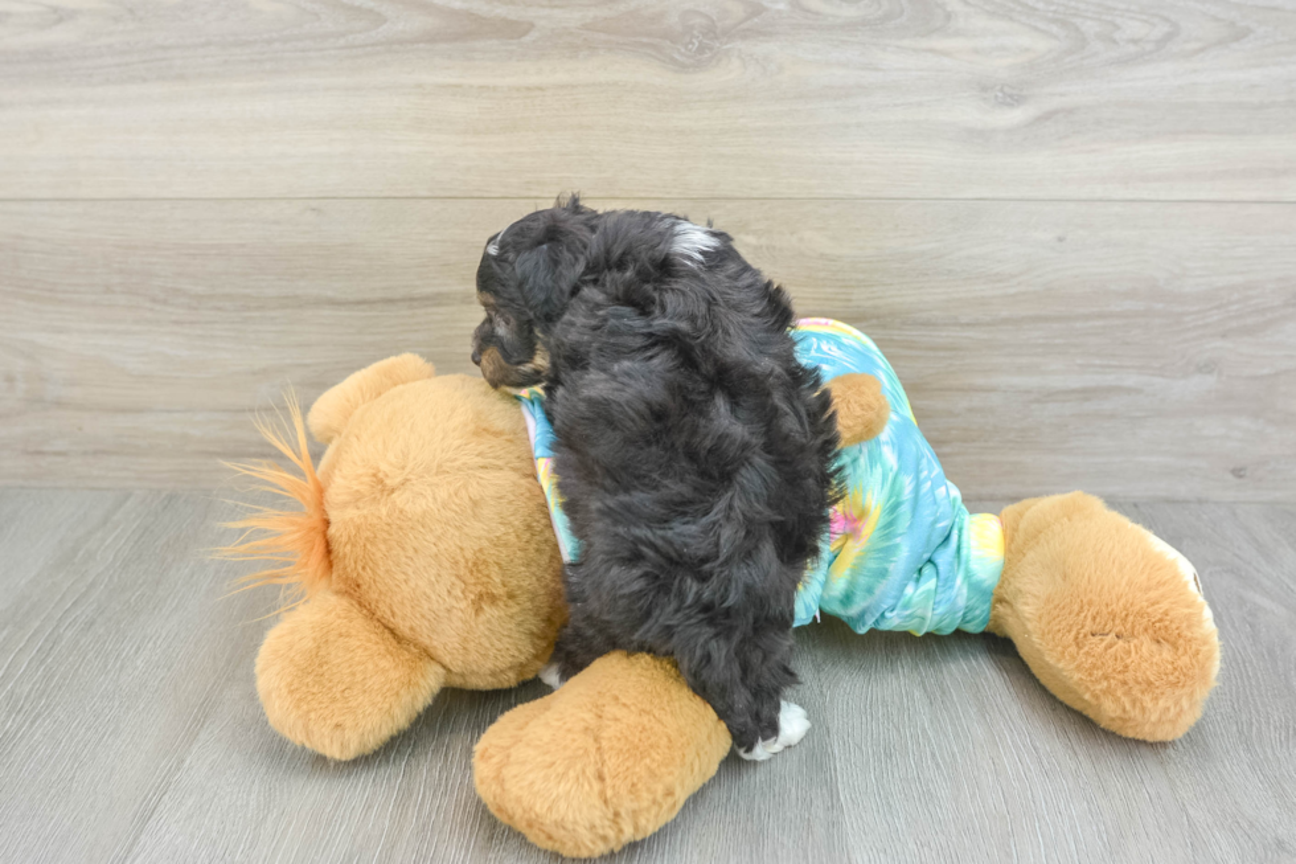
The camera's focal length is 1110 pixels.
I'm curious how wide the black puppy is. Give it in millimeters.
109

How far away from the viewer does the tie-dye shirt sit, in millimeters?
490

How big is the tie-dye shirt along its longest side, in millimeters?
229

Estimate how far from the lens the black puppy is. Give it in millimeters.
419

